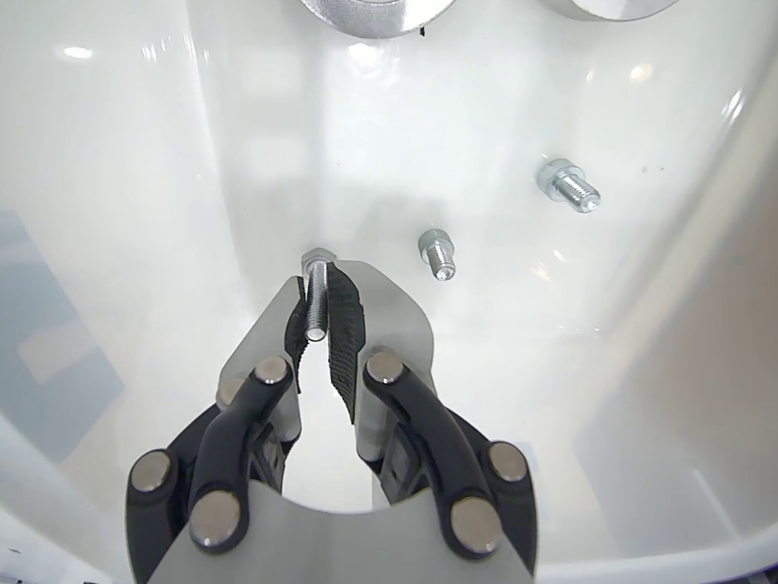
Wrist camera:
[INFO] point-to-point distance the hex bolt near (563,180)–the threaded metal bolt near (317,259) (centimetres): 9
